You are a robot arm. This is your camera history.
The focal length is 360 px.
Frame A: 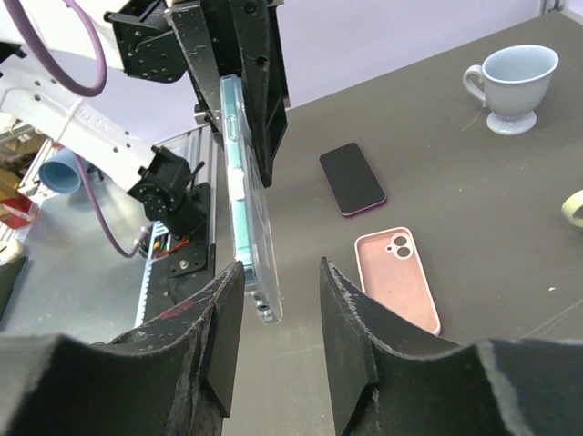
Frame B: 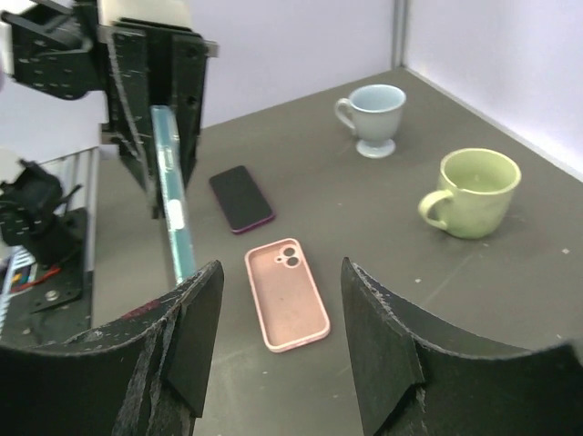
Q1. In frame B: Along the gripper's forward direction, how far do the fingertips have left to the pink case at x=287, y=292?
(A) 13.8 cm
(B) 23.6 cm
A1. A

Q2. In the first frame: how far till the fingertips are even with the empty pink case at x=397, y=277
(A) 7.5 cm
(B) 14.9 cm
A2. B

